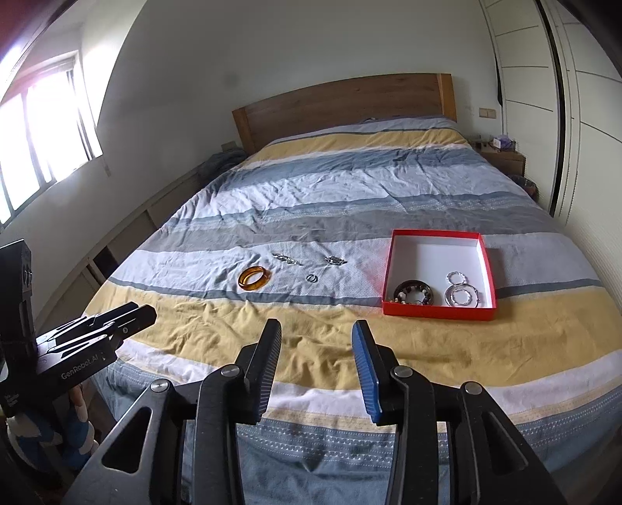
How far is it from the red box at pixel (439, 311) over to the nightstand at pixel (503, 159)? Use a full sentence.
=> Going straight from the red box at pixel (439, 311) to the nightstand at pixel (503, 159) covers 66.1 inches.
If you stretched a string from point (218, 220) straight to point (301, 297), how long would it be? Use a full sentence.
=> Point (218, 220) and point (301, 297) are 25.2 inches apart.
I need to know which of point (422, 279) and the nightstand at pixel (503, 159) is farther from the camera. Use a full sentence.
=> Of point (422, 279) and the nightstand at pixel (503, 159), the one sitting further away is the nightstand at pixel (503, 159).
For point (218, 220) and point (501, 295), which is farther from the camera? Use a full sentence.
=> Between point (218, 220) and point (501, 295), the greater distance from the camera belongs to point (218, 220).
